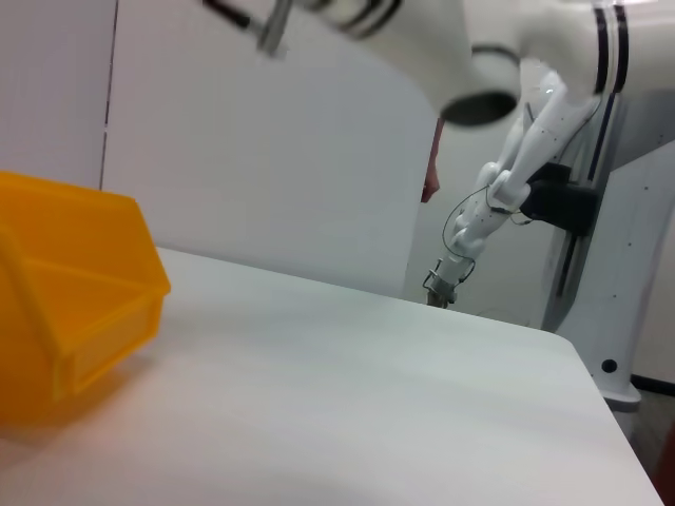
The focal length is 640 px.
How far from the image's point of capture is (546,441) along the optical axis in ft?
1.551

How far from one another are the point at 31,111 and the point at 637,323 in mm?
1900

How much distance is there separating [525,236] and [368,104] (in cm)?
199.8

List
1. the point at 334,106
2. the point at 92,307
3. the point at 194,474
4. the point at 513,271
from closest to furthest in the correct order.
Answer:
the point at 194,474, the point at 92,307, the point at 334,106, the point at 513,271

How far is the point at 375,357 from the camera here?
22.52 inches

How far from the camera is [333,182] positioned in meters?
0.779

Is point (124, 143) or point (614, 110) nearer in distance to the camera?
point (124, 143)

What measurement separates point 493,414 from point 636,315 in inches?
68.26

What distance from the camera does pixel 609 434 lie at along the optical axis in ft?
1.642

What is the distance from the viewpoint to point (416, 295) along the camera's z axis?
277.7cm

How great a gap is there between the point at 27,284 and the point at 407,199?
507 millimetres

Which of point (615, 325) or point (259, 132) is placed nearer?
point (259, 132)

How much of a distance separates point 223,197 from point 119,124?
158 millimetres

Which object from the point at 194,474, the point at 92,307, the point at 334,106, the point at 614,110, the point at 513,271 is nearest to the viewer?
the point at 194,474

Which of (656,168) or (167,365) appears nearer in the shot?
(167,365)

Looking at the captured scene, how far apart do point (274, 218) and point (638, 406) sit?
1741mm

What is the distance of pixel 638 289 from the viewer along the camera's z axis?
6.543 feet

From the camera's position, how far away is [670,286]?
8.856 ft

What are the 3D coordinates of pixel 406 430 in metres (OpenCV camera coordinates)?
(0.053, 0.123, 0.451)

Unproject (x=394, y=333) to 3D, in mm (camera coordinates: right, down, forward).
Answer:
(65, 78, 644)

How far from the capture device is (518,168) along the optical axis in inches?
72.41

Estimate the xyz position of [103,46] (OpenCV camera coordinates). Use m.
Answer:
(-0.272, -0.252, 0.780)

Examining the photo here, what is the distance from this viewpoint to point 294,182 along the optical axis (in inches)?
30.97
